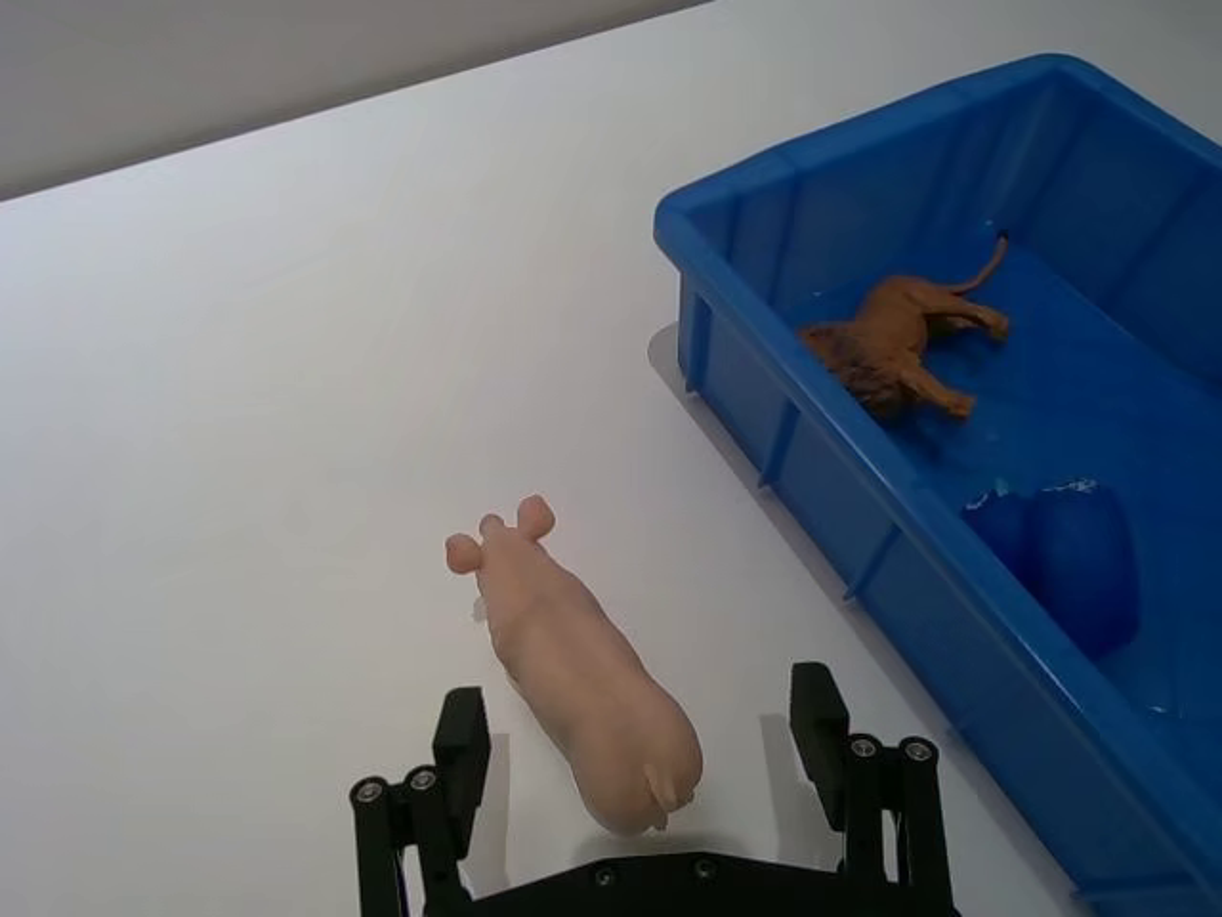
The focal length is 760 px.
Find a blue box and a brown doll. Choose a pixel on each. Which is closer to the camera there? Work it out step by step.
Blue box: at (1033, 148), depth ≈ 28.5 cm
Brown doll: at (631, 744), depth ≈ 15.7 cm
Comparison: 15.7 < 28.5
Closer to the camera: brown doll
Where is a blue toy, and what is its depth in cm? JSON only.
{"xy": [1062, 539], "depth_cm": 19.9}
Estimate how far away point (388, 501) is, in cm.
25.4
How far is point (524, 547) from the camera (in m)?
0.190
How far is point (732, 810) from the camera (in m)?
0.200
